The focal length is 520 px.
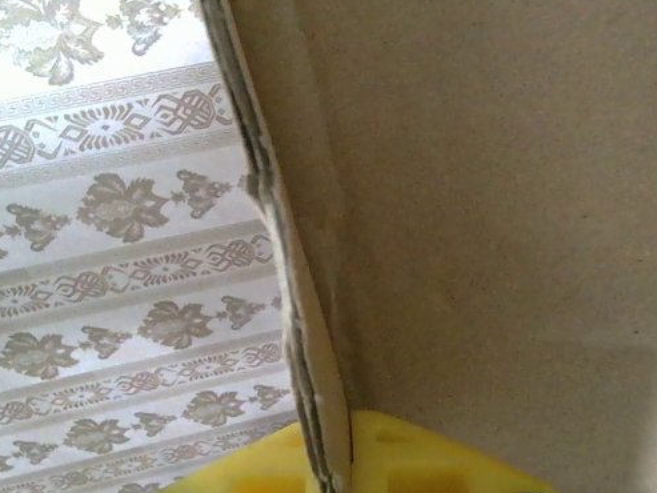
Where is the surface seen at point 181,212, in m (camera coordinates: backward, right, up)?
(-0.445, -0.124, 0.029)

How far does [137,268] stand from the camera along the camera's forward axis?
473mm

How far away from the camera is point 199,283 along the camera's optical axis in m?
0.494

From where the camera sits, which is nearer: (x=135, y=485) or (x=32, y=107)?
(x=32, y=107)

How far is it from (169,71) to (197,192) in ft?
0.337

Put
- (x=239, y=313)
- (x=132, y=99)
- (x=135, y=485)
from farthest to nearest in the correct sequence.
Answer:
(x=135, y=485) → (x=239, y=313) → (x=132, y=99)

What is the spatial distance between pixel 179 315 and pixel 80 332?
9.4 cm

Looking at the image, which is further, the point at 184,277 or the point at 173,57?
the point at 184,277

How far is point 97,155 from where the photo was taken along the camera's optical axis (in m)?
0.402

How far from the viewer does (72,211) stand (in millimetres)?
428

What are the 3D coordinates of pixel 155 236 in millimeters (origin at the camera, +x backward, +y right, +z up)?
(-455, -150, 9)

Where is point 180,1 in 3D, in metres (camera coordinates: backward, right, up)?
(-0.347, -0.099, 0.164)

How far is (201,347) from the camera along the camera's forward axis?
21.47 inches

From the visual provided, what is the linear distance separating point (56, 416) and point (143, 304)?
18.9 cm

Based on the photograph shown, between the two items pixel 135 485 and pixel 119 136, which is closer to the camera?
pixel 119 136

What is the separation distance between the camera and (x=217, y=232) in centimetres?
46.3

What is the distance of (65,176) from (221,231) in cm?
13.0

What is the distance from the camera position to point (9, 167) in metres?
0.396

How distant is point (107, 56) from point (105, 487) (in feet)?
1.785

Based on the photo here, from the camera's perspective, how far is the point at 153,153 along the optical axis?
0.410 meters

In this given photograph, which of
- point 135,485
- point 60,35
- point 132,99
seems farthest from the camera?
point 135,485

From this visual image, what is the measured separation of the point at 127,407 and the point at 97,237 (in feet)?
0.753

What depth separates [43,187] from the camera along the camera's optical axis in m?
0.410
